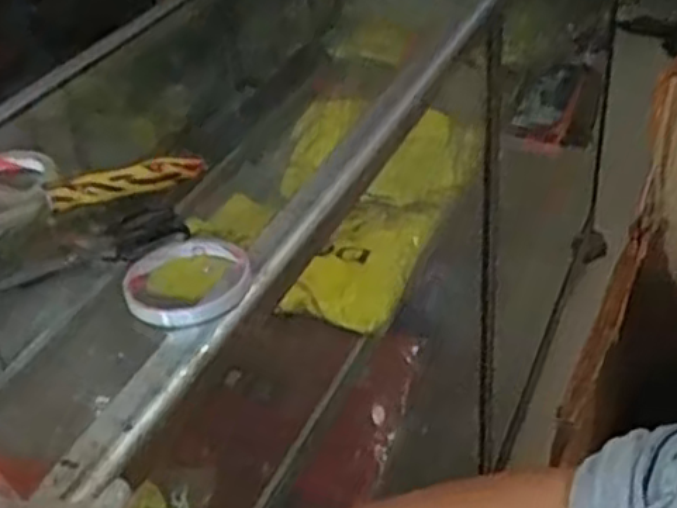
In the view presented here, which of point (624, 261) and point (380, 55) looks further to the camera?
point (380, 55)

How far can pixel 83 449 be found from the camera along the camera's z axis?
18.72 inches

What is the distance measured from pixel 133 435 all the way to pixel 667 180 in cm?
77.7

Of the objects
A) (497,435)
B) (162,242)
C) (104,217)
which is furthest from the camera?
(497,435)

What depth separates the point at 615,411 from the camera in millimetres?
1124

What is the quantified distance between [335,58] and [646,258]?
70.6 centimetres

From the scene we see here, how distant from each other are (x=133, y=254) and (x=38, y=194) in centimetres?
8.3

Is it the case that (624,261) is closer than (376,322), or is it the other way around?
(376,322)

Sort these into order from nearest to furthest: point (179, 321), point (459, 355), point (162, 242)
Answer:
point (179, 321) < point (162, 242) < point (459, 355)

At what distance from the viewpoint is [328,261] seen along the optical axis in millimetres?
907

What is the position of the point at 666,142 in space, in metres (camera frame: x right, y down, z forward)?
(0.387, -0.131, 1.051)

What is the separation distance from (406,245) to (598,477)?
1.931 feet

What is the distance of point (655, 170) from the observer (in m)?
1.06

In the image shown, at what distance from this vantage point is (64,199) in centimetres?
66.2

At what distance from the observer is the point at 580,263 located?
2.01 m

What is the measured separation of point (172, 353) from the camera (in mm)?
537

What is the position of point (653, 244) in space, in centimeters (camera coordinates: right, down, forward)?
(37.2, -1.2, 104.7)

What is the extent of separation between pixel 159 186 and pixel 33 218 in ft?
0.32

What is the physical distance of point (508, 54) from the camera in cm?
137.9

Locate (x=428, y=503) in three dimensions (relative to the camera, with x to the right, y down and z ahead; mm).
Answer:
(38, 106, 378)

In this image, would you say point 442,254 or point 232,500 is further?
point 442,254

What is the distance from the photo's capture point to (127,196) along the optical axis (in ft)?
2.24

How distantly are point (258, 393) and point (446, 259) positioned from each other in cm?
28.4
